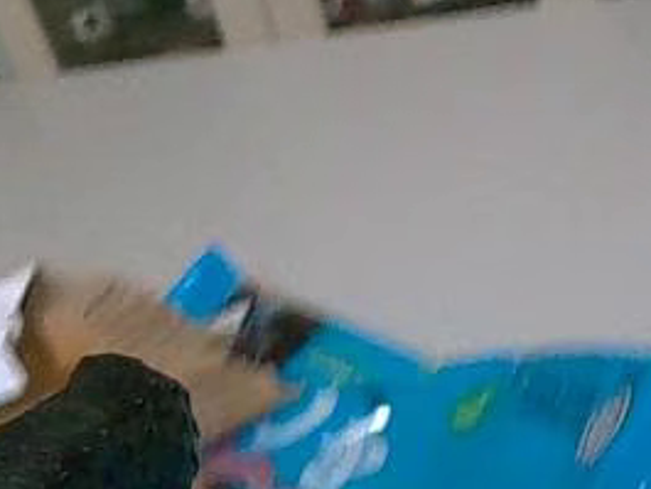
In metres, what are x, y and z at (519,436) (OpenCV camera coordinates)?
(0.030, 0.029, 0.147)

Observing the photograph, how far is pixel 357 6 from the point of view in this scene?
3.468 ft

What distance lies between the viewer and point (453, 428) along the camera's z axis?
157 millimetres

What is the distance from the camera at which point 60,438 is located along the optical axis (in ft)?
0.268

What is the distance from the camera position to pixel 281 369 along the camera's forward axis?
0.196 metres

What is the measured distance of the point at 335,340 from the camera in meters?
0.207

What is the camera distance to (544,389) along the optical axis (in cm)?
15.1

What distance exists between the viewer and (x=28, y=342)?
0.714 feet

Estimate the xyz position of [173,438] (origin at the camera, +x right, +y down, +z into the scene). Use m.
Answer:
(-0.015, 0.019, 0.097)

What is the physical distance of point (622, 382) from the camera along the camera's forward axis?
0.141m

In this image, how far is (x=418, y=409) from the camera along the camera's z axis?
16.8cm

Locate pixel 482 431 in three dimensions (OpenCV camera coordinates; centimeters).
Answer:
(2.5, 3.0, 15.3)
